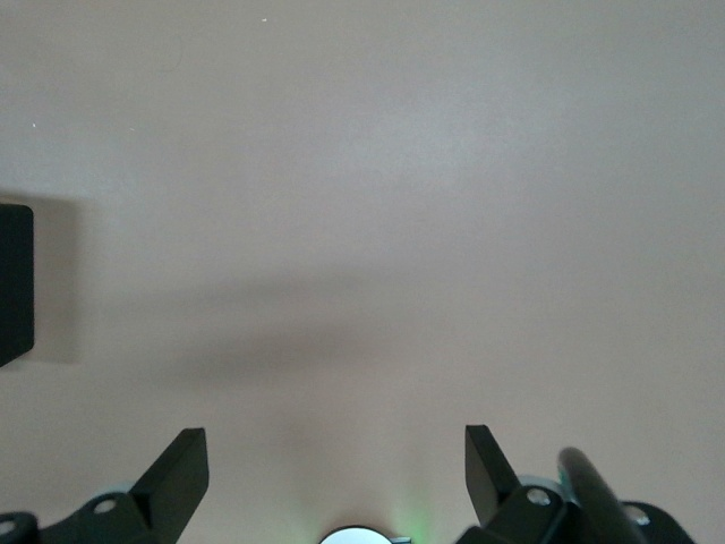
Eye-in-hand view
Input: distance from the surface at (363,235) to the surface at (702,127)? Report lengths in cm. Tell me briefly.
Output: Best guess: 50.1 cm.
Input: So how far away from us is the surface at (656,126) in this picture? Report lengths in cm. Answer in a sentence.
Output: The camera is 61.1 cm from the surface at (656,126).
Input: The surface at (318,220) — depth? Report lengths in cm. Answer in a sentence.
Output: The surface at (318,220) sits about 64.0 cm away.
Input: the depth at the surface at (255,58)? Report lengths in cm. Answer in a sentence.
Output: The surface at (255,58) sits about 60.4 cm away.
